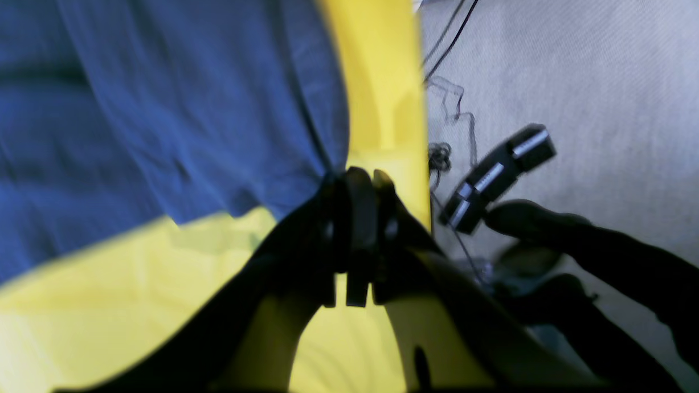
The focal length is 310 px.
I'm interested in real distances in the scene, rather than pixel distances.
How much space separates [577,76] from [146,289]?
1.049m

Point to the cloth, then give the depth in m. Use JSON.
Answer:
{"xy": [151, 97], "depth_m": 0.156}

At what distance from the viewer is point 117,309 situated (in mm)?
208

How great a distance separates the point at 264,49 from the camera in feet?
0.484

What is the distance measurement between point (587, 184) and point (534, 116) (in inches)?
10.93

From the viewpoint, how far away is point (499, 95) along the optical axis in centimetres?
85.7

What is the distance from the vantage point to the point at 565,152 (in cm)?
89.5

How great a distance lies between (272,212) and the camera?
173 mm

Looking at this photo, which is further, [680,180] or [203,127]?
[680,180]

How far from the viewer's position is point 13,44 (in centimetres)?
15.3

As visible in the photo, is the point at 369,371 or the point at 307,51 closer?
the point at 307,51

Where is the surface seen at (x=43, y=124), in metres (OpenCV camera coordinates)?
(-0.168, -0.040, 0.169)

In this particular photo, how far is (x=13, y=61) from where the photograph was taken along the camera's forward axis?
156mm

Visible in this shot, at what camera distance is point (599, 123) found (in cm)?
86.3

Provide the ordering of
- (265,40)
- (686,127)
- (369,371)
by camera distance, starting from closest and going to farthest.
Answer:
(265,40) < (369,371) < (686,127)

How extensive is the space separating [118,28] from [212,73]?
5.2 centimetres

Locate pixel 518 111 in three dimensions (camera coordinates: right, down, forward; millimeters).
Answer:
(473, -237, 868)

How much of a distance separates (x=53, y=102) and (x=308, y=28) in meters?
0.145
